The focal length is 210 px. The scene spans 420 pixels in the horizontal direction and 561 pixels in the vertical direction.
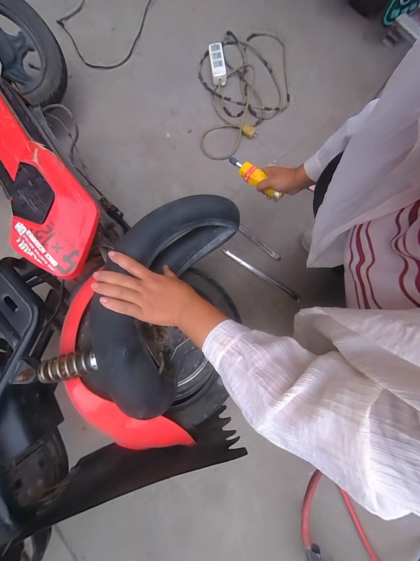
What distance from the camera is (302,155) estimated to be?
789 mm

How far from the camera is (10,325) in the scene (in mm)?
385

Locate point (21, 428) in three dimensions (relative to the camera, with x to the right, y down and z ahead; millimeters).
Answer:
(-348, 273, 381)

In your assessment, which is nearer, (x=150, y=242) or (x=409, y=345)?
(x=409, y=345)

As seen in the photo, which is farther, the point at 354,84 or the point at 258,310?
the point at 354,84

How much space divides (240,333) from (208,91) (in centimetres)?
99.0

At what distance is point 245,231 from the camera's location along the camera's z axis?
685mm

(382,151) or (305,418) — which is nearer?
(305,418)

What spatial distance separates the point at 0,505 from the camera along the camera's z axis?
12.98 inches

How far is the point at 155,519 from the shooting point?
51.0 centimetres

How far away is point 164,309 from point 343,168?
0.33 metres

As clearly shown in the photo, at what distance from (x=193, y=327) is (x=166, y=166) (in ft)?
2.15

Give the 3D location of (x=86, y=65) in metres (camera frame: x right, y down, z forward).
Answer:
(-0.501, -0.869, 0.837)

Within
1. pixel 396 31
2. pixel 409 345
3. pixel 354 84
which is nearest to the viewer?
pixel 409 345

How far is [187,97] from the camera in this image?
2.756ft

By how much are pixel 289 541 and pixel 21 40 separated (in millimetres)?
1631

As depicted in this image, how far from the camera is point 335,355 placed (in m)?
0.23

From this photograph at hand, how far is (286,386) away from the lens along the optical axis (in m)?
0.23

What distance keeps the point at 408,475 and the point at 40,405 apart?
0.58 m

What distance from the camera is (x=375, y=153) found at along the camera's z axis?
24.6cm

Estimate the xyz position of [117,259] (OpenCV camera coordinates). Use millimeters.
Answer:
(-151, -34, 336)

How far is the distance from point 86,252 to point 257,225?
508mm

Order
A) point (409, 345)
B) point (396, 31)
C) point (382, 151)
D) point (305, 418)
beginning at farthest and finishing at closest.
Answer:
point (396, 31), point (382, 151), point (305, 418), point (409, 345)
